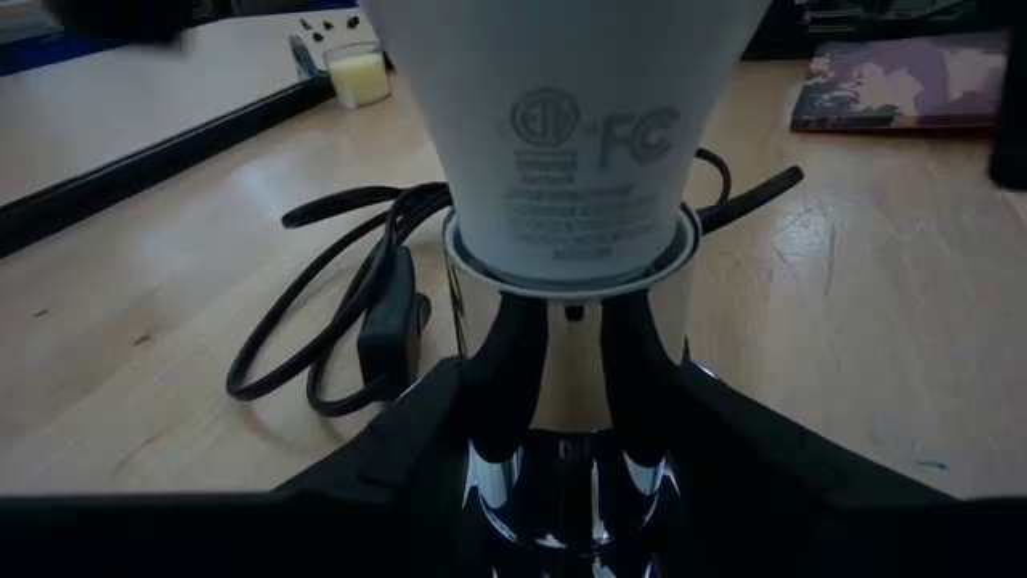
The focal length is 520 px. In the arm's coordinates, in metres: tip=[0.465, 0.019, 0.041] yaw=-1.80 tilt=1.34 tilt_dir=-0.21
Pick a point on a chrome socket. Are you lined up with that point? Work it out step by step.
Chrome socket: pixel (565, 378)
Going straight down, the gripper lands at: (569, 495)
Offset right in the image ≈ -0.001 m
Offset up in the image ≈ -0.020 m (as if seen from straight overhead; perspective puts the point's pixel above the landing spot)
Image right, in the arm's axes = (cos(yaw), sin(yaw)) = (cos(-1.80), sin(-1.80)) = (-0.227, -0.974)
Image up, in the arm's axes = (-sin(yaw), cos(yaw)) = (0.974, -0.227)
Move = offset right × image right + offset up × image up = -0.001 × (-0.227, -0.974) + (-0.020) × (0.974, -0.227) = (-0.019, 0.006) m
New position = tip + move = (0.465, 0.019) + (-0.019, 0.006) = (0.446, 0.025) m
Length of the move = √((-0.019)² + 0.006²) = 0.01992 m
Lined up (within 0.02 m)? 0.01992 < 0.02, so yes
